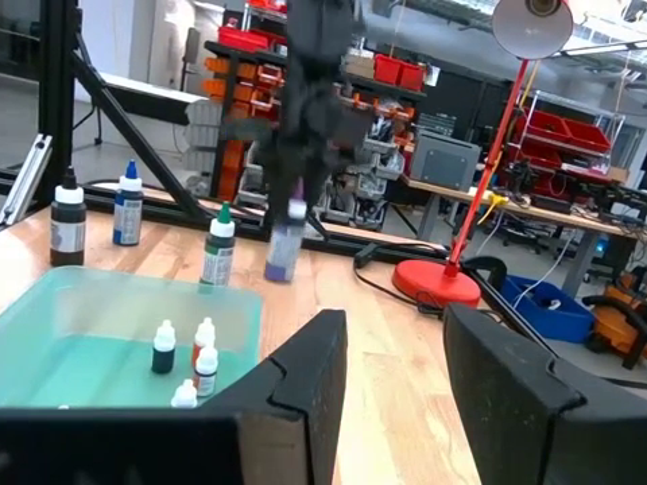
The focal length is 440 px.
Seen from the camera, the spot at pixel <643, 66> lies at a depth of 4.3 m.
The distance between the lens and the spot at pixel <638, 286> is 2.3 m.
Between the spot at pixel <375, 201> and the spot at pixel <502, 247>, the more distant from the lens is the spot at pixel <502, 247>.
